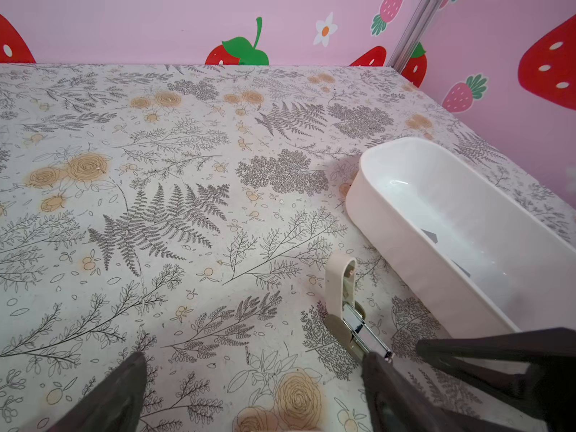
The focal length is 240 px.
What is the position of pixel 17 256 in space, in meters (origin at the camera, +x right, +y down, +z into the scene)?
(-0.238, 0.033, 0.182)

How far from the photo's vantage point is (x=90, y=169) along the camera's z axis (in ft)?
0.84

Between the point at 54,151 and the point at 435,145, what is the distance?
481 millimetres

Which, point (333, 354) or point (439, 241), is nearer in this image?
point (333, 354)

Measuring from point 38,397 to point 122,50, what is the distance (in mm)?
499

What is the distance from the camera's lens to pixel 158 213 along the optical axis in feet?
0.81

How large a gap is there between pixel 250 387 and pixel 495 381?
0.17 metres

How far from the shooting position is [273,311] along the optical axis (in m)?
0.23

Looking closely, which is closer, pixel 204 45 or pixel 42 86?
pixel 42 86

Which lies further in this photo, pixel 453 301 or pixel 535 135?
pixel 535 135

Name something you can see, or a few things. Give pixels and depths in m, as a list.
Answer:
- desk [183, 224]: 0.250 m

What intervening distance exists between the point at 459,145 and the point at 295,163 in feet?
1.22

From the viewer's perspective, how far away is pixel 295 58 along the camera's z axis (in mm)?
600

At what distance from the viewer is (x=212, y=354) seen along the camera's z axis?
188 mm

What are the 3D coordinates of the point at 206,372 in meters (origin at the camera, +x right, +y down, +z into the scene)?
(-0.065, 0.115, 0.179)

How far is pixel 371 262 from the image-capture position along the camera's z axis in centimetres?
29.3

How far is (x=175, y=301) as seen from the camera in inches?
7.96

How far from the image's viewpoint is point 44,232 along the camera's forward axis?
0.657 feet
